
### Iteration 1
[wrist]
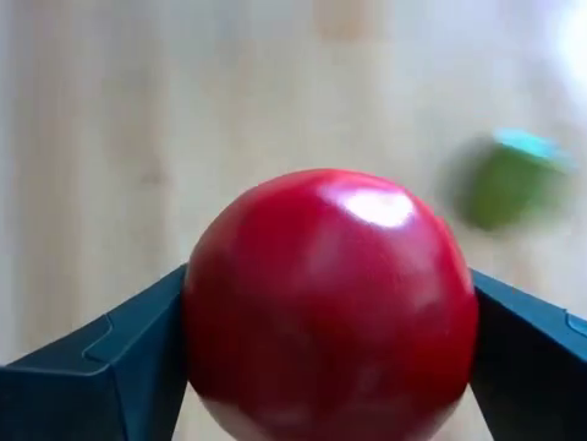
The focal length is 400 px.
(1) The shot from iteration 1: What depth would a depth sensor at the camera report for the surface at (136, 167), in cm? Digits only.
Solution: 20.8
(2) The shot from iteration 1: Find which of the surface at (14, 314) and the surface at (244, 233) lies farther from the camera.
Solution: surface at (14, 314)

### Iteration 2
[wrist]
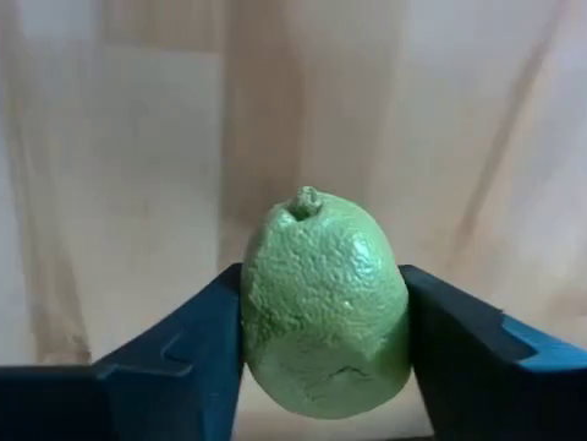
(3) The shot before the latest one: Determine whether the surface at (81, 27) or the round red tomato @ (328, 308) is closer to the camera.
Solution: round red tomato @ (328, 308)
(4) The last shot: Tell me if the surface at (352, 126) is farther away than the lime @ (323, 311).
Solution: yes
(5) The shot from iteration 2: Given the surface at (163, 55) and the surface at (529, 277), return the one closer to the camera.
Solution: surface at (163, 55)
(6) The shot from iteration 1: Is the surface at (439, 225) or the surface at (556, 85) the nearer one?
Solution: surface at (439, 225)
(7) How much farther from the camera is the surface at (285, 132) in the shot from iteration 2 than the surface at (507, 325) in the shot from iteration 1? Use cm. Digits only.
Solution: 3.3
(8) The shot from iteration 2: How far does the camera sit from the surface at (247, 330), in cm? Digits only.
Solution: 8.7
